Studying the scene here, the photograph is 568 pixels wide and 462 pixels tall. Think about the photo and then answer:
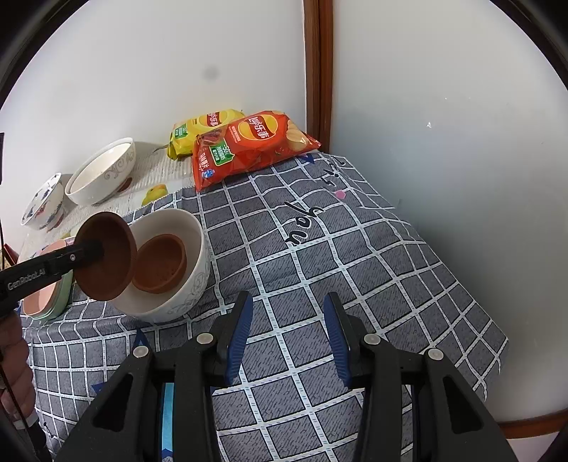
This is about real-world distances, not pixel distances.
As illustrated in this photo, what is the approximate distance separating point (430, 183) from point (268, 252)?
0.277m

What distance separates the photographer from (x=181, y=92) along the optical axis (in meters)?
0.373

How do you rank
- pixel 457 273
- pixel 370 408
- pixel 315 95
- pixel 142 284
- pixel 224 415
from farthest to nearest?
pixel 315 95 > pixel 457 273 > pixel 142 284 > pixel 224 415 > pixel 370 408

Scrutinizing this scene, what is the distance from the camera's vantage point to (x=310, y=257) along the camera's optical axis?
0.749 feet

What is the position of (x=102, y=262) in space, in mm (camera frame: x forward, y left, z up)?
(139, 164, -18)

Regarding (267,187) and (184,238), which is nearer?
(184,238)

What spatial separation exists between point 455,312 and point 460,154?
8.13 inches

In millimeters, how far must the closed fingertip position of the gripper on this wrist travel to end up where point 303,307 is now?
77

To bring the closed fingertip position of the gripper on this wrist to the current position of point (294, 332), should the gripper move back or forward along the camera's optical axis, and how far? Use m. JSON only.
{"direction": "forward", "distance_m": 0.056}

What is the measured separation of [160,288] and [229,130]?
25.7 centimetres

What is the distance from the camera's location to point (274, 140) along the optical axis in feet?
1.008

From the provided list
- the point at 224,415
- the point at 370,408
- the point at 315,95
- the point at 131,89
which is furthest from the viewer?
the point at 315,95

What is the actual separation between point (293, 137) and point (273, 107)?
0.840 feet

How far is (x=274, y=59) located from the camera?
38.7 cm

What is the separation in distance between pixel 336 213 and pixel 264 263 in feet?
0.338

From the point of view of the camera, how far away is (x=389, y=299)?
192 mm

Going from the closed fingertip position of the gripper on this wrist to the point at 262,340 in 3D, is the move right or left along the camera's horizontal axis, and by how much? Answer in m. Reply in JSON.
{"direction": "left", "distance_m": 0.025}

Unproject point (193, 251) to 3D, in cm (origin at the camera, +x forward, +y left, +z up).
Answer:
(20.7, 9.6, -0.9)

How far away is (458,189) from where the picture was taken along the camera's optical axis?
0.775 feet

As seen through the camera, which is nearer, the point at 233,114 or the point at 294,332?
the point at 294,332

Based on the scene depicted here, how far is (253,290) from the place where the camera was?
214 mm

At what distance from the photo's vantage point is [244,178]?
0.328 metres

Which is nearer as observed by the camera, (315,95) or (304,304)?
(304,304)

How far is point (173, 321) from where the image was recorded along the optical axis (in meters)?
0.195

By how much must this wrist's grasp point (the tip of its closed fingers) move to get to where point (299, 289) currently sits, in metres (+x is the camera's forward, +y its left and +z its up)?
(0.085, -0.010, -0.011)

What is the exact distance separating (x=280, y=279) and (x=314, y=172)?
0.190m

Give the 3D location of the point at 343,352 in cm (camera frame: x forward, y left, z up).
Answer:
(7.4, -2.1, -4.2)
